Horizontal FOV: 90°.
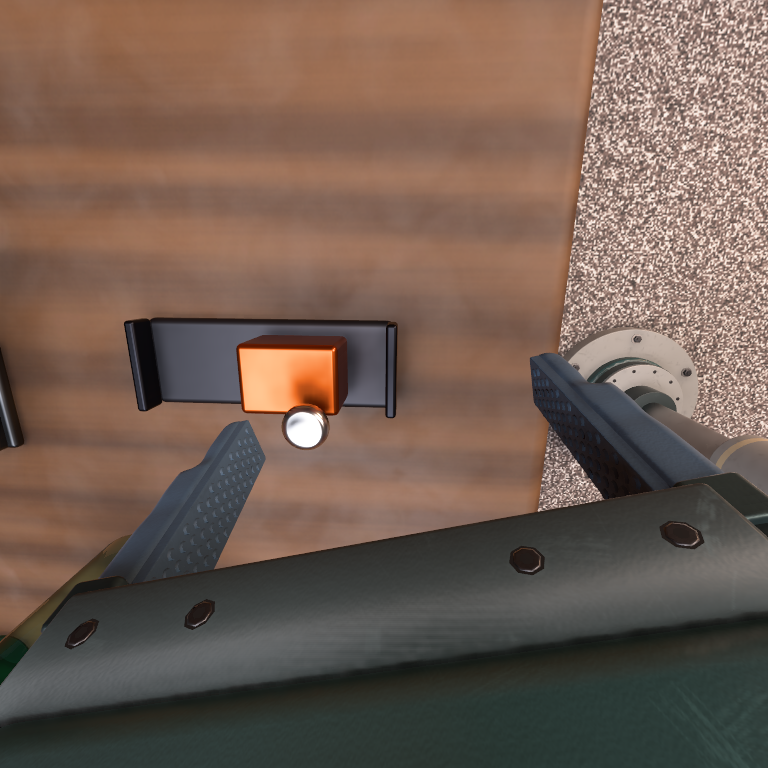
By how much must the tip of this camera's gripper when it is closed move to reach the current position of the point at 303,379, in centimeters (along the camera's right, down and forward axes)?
(-4.1, -1.3, 3.5)

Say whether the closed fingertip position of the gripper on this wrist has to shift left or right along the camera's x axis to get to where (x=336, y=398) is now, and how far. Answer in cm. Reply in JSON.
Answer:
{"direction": "left", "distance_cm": 2.5}

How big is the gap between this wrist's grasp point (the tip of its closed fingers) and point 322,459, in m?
0.111

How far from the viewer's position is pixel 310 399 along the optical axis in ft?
0.622

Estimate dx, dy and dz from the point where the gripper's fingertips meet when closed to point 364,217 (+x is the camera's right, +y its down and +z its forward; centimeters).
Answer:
(-1.3, -10.1, 5.6)

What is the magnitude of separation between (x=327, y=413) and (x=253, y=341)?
5.2 cm

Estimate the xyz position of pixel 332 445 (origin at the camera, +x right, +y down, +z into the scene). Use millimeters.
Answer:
(-33, 39, 245)

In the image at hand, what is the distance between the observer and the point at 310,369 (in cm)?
18.6

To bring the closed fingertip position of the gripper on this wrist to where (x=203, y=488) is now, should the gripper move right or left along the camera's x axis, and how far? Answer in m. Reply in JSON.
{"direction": "left", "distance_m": 0.057}

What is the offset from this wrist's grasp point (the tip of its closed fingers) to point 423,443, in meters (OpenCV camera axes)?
(0.023, 0.027, 0.088)

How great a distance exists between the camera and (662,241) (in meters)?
0.974

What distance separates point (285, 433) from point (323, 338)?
0.056m

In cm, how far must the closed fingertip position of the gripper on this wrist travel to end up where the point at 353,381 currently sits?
7.6

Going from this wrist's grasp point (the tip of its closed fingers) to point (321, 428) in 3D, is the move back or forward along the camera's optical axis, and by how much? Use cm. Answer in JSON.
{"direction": "forward", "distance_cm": 2.2}

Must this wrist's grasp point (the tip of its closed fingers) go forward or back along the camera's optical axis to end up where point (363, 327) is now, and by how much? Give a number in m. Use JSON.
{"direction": "forward", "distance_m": 0.064}

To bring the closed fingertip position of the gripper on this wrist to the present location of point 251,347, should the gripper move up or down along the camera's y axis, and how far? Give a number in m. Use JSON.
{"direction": "up", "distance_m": 0.028}

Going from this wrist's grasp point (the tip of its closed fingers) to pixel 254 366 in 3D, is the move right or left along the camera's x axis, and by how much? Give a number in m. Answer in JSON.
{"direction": "left", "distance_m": 0.065}

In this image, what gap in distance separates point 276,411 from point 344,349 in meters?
0.047

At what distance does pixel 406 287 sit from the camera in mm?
217

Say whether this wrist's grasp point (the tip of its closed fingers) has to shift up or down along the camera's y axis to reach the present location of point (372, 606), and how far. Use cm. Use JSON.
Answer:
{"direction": "down", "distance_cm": 2.1}
